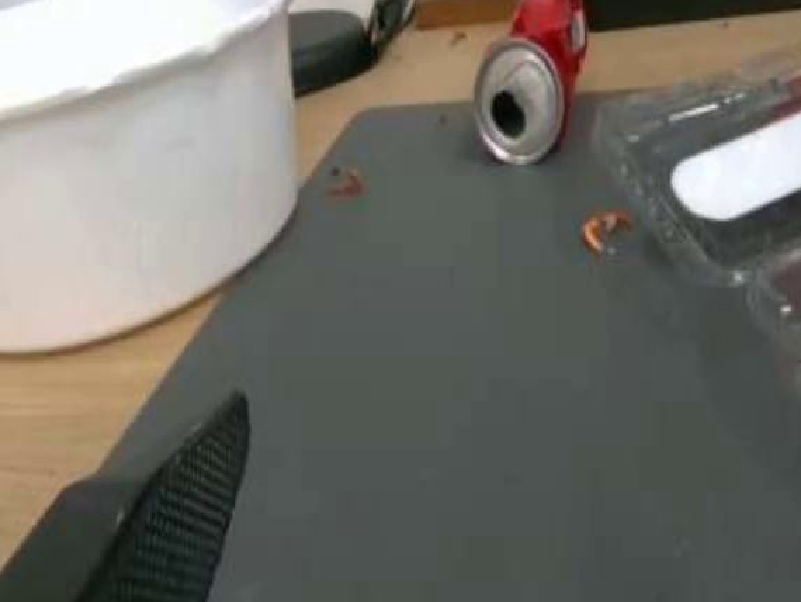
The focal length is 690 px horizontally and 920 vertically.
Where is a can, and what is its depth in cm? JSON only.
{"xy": [529, 71], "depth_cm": 38.1}
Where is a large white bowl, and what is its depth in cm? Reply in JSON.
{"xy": [70, 162], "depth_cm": 26.5}
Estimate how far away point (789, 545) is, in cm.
18.8
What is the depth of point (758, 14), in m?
0.574
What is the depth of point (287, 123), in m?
0.355
